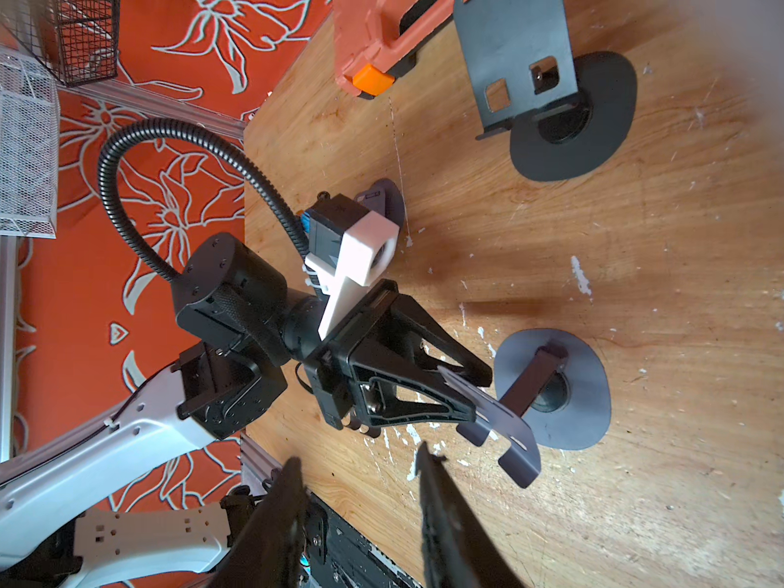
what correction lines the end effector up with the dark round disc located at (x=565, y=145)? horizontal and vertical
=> Move the gripper 15.0 centimetres to the right and 6.6 centimetres up.
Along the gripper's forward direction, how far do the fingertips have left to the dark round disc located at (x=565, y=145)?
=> The dark round disc located at (x=565, y=145): 20.2 centimetres.
